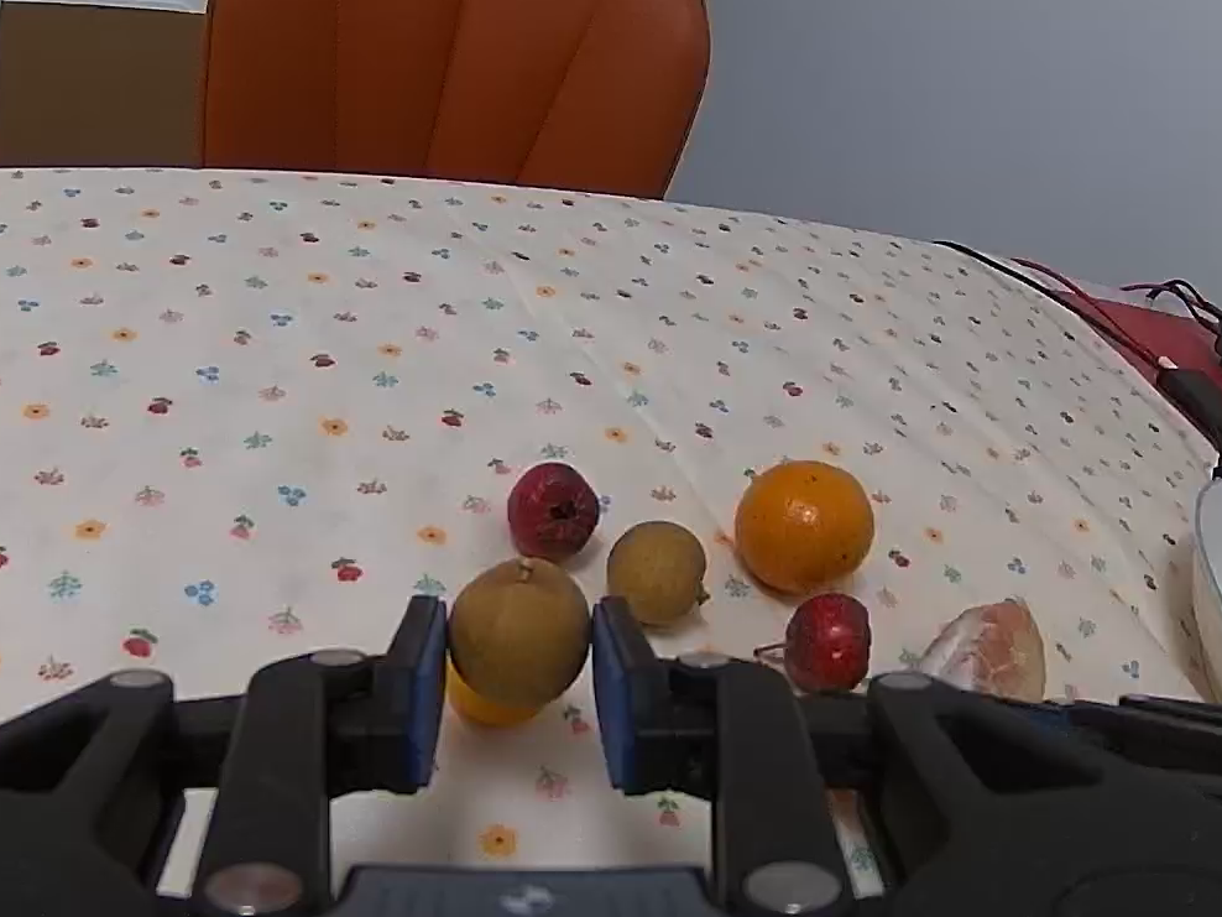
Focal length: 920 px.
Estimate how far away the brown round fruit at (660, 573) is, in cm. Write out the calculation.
True span: about 2.7 cm
Opposite edges: (620, 536), (696, 606)
Span in the image = sqrt((696 - 620)^2 + (606 - 536)^2) = 103 px
Depth = focal length * true span / span in the image = 920 * 2.7 / 103 = 24.1 cm
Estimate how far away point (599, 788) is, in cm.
19.2
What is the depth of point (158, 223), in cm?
34.0
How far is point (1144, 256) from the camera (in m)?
0.925
